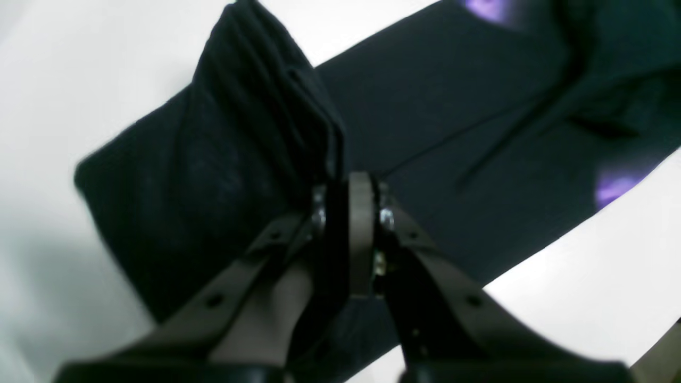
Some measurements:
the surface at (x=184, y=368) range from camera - 0.04 m
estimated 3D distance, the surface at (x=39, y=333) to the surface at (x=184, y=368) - 0.19 m
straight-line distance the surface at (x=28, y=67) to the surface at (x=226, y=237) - 0.16 m
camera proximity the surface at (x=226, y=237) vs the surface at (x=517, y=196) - the surface at (x=226, y=237)
